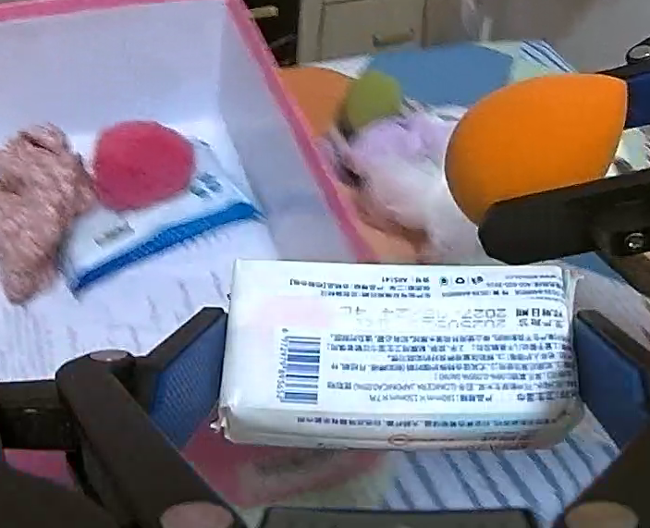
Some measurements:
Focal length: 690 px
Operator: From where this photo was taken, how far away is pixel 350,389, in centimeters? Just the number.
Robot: 13.8
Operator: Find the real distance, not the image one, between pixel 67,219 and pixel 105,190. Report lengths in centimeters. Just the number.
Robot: 3.1
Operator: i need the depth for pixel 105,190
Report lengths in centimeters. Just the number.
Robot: 36.3
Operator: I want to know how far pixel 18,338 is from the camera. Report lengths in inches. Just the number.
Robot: 13.3
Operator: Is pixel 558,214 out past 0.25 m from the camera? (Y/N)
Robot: N.
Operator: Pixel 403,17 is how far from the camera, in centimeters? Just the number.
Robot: 138.7
